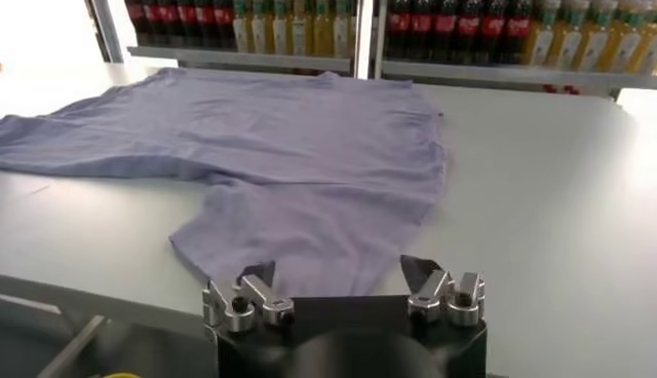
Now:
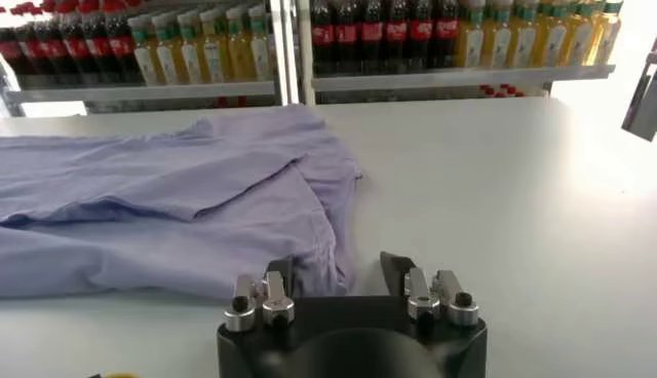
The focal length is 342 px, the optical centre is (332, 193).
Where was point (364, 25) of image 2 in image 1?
[439, 16]
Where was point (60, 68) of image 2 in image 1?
[171, 30]
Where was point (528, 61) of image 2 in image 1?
[595, 65]
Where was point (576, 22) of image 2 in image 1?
[652, 31]
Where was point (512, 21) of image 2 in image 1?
[585, 24]
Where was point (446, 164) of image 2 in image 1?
[493, 135]
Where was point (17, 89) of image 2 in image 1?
[135, 45]
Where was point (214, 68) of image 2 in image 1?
[298, 42]
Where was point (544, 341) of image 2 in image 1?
[537, 234]
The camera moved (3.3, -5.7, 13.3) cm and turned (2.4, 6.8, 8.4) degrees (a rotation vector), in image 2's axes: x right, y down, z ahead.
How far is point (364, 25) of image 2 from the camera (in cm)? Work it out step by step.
In image 1: (439, 16)
Lens distortion: small
With the camera's turn undone = (439, 16) rotated by (-2.4, -6.8, -8.4) degrees = (370, 28)
Shift in x = 370 - 364 = 6 px, too small to triangulate
Depth ~ 96.6 cm
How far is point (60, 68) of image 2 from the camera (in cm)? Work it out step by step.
In image 1: (171, 30)
Lens distortion: small
With the camera's turn undone = (171, 30) rotated by (-2.4, -6.8, -8.4) degrees = (99, 66)
Shift in x = 99 - 60 = 39 px
Pixels from centre = 99 - 332 = -233 px
Depth = (focal length * move right - pixels from centre * move ahead) / shift = (342 * 3.3 - (-233) * 13.3) / 39 = (1128.6 - (-3098.9)) / 39 = 4227.5 / 39 = 108.4 cm
